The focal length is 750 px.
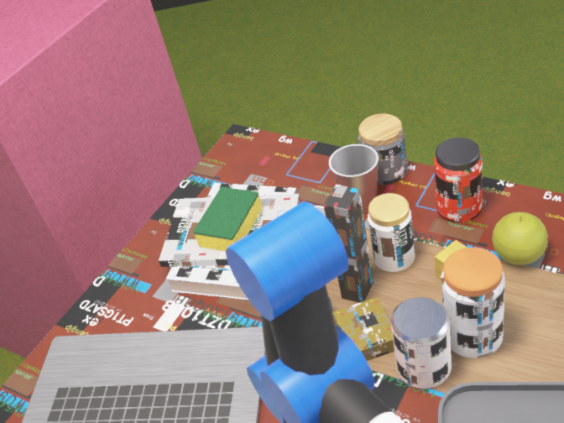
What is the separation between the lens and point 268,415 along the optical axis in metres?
1.020

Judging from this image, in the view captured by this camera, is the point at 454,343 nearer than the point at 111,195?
Yes

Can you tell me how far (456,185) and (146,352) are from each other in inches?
20.92

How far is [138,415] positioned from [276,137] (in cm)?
62.7

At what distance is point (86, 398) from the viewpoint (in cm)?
108.1

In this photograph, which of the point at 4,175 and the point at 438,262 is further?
the point at 4,175

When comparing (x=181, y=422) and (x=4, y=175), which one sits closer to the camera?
(x=181, y=422)

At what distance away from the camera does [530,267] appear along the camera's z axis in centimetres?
111.9

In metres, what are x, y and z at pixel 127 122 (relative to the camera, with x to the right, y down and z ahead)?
(-0.351, -0.203, 1.723)

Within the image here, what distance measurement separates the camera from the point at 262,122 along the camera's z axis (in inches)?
116.74

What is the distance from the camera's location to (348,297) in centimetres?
113.2

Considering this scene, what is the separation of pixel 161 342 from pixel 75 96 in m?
0.662

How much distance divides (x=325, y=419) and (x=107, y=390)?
0.524m

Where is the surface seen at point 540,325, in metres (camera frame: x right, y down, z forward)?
(0.362, 0.159, 1.042)

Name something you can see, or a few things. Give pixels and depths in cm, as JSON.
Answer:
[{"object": "jar", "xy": [458, 180], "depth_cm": 114.3}, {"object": "cup", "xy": [357, 164], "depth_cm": 126.9}, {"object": "can", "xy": [421, 342], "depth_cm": 93.0}]

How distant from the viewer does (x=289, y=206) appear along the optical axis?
1.246 m

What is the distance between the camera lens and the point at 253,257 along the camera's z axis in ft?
1.996

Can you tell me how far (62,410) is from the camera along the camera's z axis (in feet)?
3.525
